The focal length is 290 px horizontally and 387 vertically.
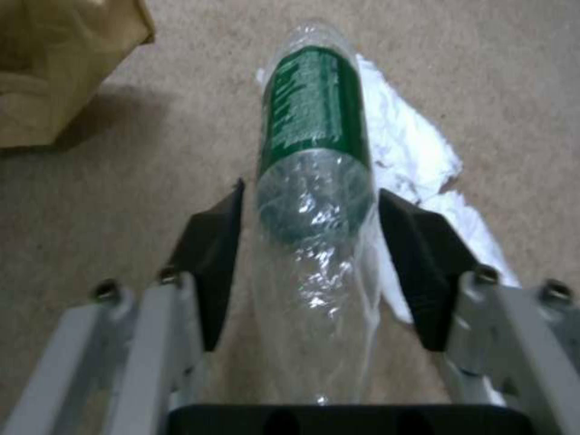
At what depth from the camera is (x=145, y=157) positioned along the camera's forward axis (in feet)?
0.673

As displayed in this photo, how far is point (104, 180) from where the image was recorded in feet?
0.633

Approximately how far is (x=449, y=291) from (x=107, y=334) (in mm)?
92

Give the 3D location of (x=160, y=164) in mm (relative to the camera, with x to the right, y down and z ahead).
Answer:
(-91, -28, 205)

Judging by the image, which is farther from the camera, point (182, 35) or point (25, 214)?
point (182, 35)

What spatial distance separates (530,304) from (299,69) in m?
0.113

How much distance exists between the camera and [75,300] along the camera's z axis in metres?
0.159

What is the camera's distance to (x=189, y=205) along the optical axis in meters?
0.194

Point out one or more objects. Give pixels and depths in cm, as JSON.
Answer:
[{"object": "bottle", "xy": [315, 109], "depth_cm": 12.9}]

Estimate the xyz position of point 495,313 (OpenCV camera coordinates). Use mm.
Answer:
(50, 17, 71)

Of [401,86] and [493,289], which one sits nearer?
[493,289]

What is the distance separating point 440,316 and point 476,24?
39.7 cm

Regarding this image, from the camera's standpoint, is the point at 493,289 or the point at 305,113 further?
the point at 305,113

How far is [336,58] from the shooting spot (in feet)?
0.468

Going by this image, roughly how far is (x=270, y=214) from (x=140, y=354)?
67 millimetres

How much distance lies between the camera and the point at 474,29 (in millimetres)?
359

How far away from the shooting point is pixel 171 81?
0.242m

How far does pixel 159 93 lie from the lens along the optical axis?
0.766ft
